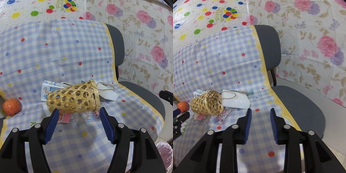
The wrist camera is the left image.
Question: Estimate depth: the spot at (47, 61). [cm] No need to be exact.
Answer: 27 cm from the camera.

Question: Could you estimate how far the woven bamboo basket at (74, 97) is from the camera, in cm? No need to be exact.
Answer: It's roughly 19 cm from the lens.

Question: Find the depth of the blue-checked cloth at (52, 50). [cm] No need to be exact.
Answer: About 27 cm from the camera.

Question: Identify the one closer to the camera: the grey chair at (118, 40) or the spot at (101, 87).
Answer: I'd say the spot at (101, 87).

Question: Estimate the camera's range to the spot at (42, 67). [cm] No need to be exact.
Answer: It's about 26 cm away.

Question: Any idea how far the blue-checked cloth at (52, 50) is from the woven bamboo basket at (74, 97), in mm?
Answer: Around 207 mm, point to point.

